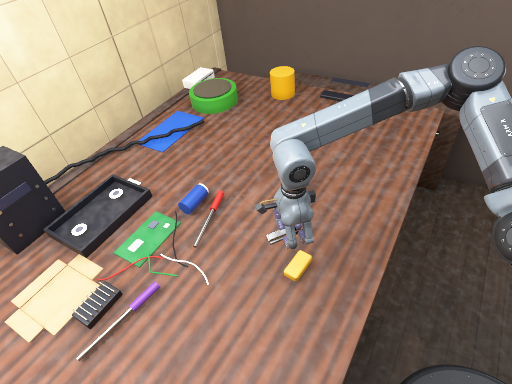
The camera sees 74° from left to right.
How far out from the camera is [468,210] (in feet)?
7.08

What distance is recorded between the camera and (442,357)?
1.56 metres

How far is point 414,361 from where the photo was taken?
156.1 centimetres

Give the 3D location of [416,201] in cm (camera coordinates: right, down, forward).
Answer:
(107.0, 6.3, 225.4)

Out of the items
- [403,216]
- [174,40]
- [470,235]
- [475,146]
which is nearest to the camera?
[475,146]

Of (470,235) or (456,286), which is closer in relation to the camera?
(456,286)

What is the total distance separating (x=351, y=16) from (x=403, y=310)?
5.564 feet

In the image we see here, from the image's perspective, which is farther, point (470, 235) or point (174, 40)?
point (174, 40)

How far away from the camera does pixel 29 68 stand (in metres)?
1.52

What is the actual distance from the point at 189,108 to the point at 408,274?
1.52 meters

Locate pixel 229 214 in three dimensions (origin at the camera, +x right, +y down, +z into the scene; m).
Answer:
(-0.099, 0.084, 1.268)

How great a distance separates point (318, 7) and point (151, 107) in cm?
122.6

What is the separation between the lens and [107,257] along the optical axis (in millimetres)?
1178

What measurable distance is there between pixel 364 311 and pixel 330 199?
1.463 ft

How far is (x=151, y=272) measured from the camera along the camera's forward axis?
1.11 meters

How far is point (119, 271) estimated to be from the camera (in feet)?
3.67

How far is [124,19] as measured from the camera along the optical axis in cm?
185.0

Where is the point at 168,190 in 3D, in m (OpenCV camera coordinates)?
(-0.362, -0.006, 1.397)

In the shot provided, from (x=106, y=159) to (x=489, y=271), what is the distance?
6.824 feet

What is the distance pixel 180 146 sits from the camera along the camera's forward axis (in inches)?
63.55

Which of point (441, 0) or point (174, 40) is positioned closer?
point (441, 0)

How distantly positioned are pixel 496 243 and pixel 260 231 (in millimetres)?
709

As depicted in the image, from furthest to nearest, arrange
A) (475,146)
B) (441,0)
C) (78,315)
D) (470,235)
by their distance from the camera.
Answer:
(470,235)
(441,0)
(78,315)
(475,146)
